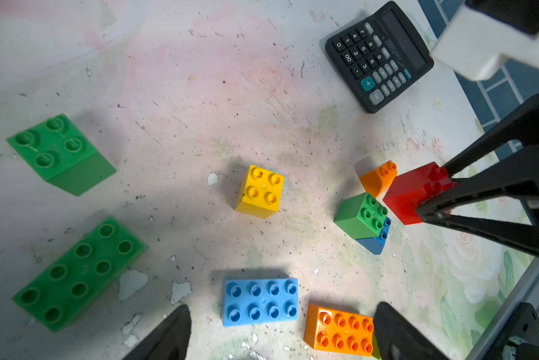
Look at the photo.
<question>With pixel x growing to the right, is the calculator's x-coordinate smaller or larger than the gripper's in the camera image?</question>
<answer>Larger</answer>
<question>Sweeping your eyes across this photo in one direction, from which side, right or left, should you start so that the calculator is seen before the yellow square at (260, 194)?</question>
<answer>Right</answer>
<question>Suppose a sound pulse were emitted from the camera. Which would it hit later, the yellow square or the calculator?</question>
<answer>The calculator</answer>
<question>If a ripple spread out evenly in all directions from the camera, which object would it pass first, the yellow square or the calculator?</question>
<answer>The yellow square</answer>
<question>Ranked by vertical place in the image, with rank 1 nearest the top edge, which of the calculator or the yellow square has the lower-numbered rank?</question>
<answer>The calculator</answer>
